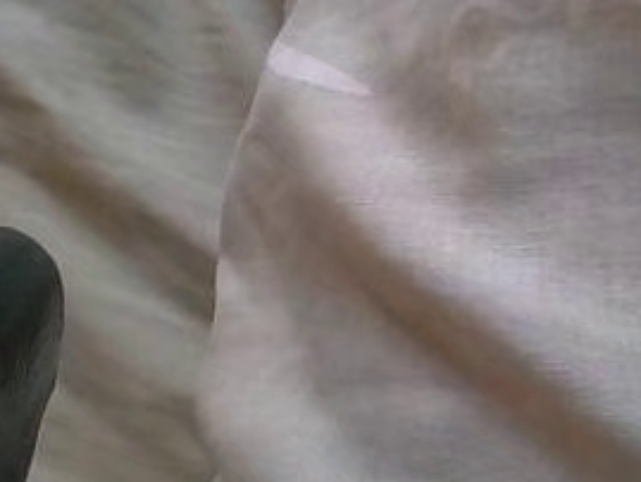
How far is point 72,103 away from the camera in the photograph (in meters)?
0.229

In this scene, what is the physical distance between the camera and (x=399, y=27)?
14.9cm

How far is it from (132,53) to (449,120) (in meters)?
0.122

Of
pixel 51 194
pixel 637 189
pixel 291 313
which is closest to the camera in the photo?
pixel 637 189

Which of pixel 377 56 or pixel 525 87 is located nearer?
pixel 525 87

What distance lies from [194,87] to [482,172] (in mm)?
121

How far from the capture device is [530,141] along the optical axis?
0.419ft

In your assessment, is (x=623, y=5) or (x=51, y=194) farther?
(x=51, y=194)

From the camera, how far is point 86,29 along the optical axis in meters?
0.236

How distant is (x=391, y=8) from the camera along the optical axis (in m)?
0.152

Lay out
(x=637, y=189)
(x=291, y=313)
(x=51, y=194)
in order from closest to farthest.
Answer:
1. (x=637, y=189)
2. (x=291, y=313)
3. (x=51, y=194)

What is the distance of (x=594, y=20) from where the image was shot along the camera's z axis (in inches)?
5.05

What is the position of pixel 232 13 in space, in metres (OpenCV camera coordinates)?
(-0.023, -0.058, 0.245)

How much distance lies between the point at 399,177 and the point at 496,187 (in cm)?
1.6

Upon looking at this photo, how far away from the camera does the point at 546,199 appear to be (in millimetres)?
124

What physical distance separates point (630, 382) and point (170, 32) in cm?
16.5

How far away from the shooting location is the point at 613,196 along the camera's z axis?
0.120 m

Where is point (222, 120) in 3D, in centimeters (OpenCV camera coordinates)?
(-2.4, -2.9, 23.3)

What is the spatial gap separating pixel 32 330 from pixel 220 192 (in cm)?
13.8

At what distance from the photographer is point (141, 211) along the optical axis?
22.2cm

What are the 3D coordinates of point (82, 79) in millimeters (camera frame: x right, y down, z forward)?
(-58, -39, 231)

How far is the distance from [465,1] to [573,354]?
5.7 cm

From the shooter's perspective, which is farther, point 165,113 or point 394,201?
point 165,113
